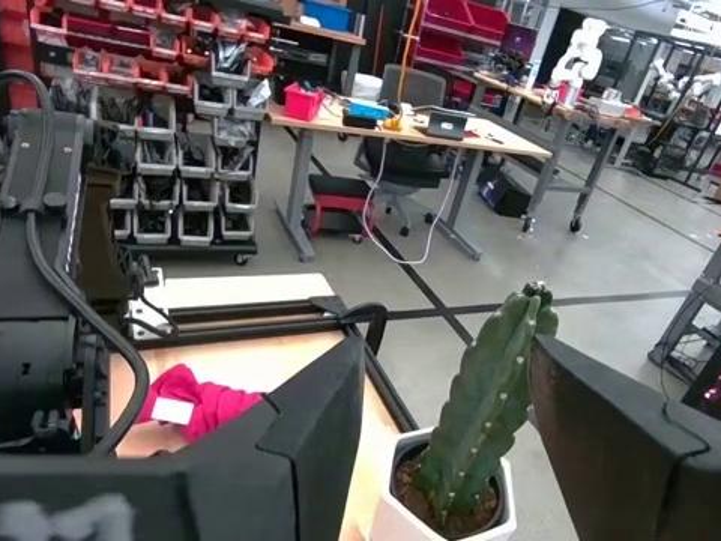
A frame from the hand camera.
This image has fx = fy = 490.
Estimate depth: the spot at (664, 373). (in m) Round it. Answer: 2.42 m
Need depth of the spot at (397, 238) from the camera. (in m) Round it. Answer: 3.21 m
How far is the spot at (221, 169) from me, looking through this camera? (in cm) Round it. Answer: 229 cm
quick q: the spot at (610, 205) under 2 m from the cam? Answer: no
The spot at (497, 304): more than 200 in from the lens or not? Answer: no
